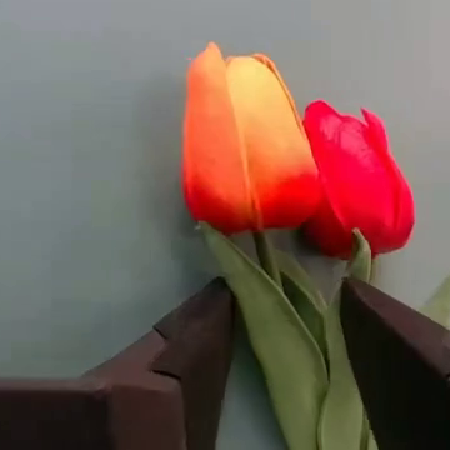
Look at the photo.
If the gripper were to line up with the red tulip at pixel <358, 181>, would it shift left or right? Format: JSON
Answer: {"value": "right"}
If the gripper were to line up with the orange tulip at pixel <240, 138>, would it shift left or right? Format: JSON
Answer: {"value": "left"}
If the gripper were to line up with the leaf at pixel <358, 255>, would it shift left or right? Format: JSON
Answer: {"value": "right"}
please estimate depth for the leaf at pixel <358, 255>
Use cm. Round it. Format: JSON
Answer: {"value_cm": 10}
